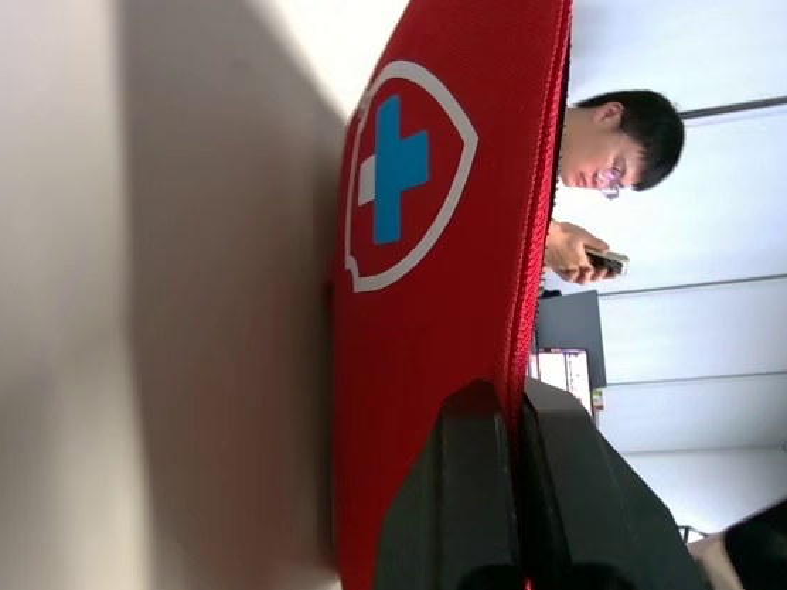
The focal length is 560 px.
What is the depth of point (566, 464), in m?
0.068
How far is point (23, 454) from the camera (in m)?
0.088
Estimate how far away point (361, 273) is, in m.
0.150
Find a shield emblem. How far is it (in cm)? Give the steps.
Pixel: (415, 137)
Edge pixels: (383, 288), (430, 72)
Span in the image = √((430 − 383)² + (288 − 72)²) = 221 px
Physical span ≈ 5.1 cm
Depth = focal length × physical span / span in the image = 560 × 5.1 / 221 = 12.9 cm
